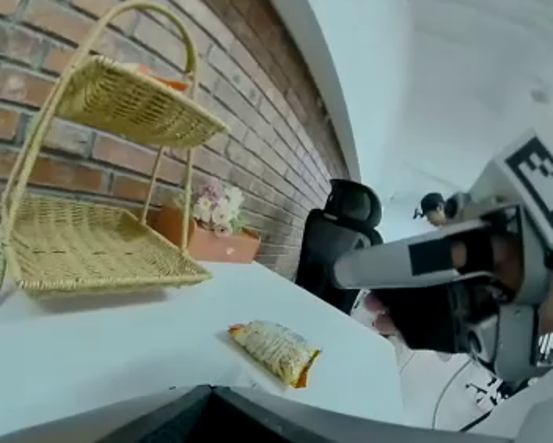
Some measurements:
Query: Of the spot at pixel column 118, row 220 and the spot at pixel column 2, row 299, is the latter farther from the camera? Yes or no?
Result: no
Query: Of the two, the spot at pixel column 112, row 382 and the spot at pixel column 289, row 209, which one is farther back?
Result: the spot at pixel column 289, row 209
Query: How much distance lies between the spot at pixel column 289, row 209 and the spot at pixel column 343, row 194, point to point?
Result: approx. 29.5 cm
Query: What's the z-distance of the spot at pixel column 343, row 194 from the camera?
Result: approx. 106.6 cm
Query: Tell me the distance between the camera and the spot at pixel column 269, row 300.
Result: approx. 43.9 cm
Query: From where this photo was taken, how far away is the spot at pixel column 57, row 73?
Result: approx. 24.5 cm
